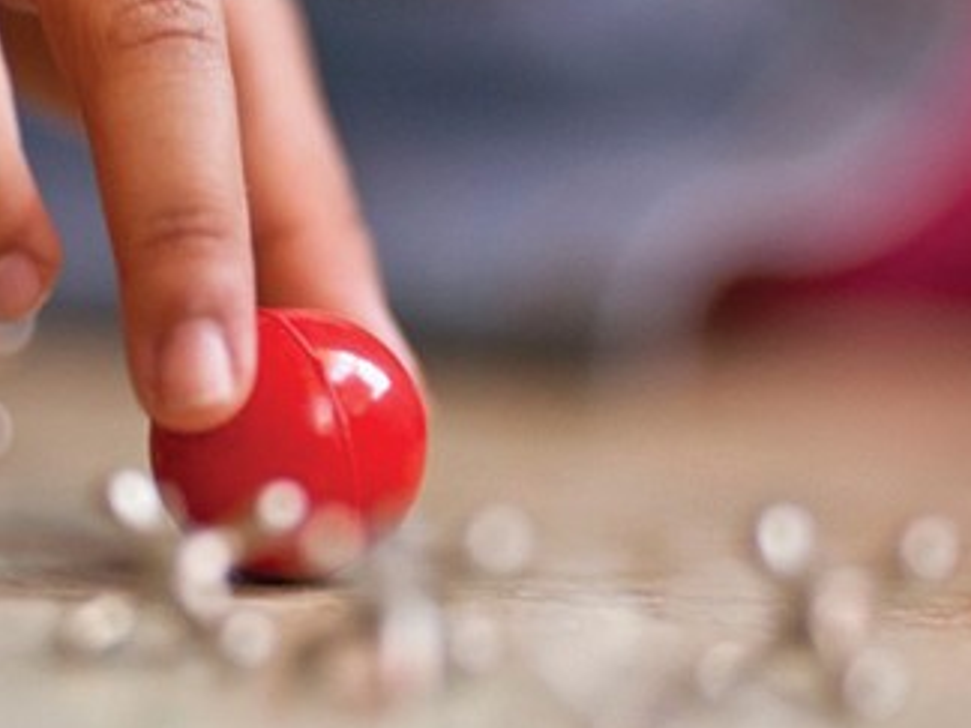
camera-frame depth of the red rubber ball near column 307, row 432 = 12.0 inches.
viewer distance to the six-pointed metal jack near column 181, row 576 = 11.6 inches.
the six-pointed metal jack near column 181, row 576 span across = 0.7 inches.
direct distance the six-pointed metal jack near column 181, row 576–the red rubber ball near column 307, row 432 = 0.7 inches.
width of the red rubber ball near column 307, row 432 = 0.9 inches.
